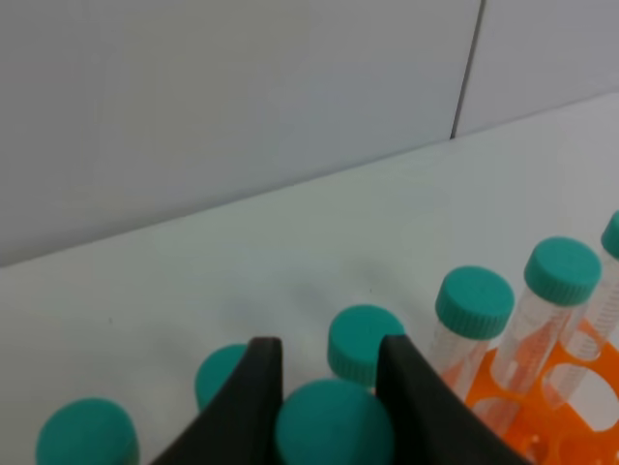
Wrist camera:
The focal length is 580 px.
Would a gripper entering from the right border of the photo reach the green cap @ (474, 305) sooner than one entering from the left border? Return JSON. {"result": "yes"}
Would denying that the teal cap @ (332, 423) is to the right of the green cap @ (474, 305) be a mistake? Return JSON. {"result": "no"}
